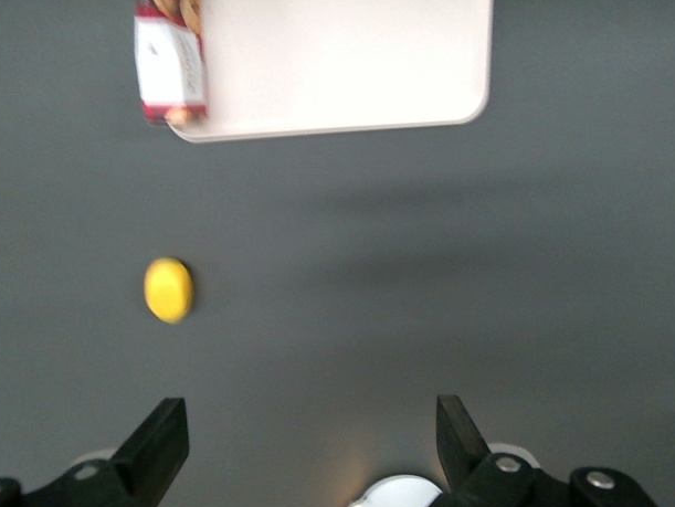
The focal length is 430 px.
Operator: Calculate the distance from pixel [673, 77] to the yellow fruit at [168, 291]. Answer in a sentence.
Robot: It comes to 650 millimeters.
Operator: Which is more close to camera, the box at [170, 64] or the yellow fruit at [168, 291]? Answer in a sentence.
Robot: That would be the box.
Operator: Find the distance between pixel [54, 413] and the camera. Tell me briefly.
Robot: 625 millimeters.
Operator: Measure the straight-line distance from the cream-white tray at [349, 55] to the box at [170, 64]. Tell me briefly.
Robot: Looks like 196 millimeters.
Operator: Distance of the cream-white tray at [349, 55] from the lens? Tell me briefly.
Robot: Around 494 millimeters.
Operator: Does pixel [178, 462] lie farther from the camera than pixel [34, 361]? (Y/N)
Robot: N
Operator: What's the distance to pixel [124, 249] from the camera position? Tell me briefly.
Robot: About 554 millimeters from the camera.
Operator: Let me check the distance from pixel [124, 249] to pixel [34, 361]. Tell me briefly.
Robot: Just about 222 millimeters.
